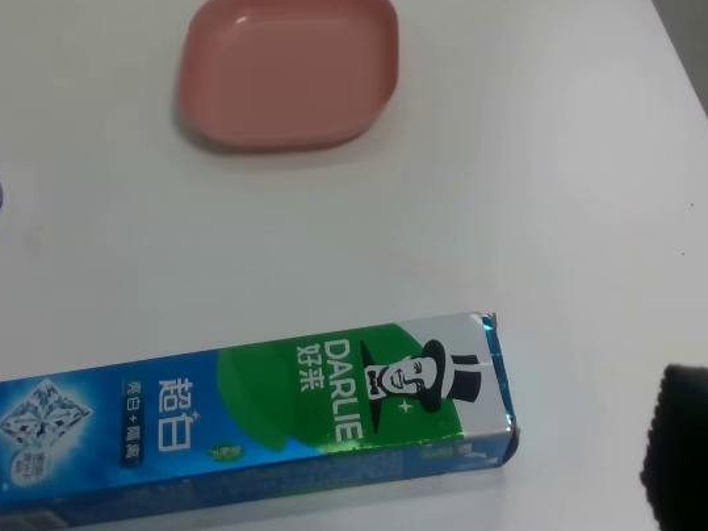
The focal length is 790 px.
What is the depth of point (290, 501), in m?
0.36
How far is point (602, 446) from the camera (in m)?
0.36
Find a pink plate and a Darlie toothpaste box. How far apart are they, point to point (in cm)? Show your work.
Pink plate: pixel (289, 66), depth ≈ 51.9 cm
Darlie toothpaste box: pixel (255, 423), depth ≈ 34.0 cm
Difference in the image plane ≈ 19.1 cm
Depth difference = 51.9 - 34.0 = 17.9 cm
Distance = √(difference in the image plane² + depth difference²) = √(19.1² + 17.9²) = 26.2 cm
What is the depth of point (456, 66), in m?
0.51
